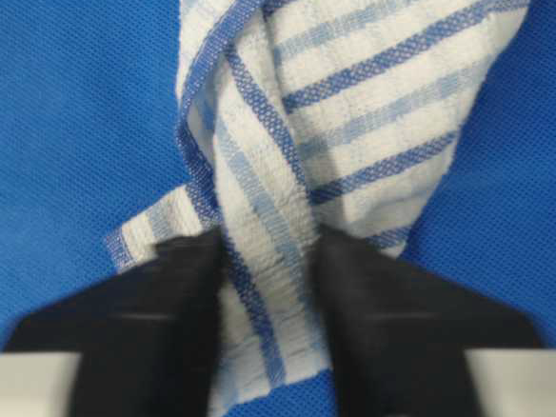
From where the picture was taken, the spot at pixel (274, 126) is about 6 inches away.
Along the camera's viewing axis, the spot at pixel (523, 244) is 7 inches out.
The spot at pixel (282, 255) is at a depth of 6 inches.
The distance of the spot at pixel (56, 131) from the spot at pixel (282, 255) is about 3 inches.
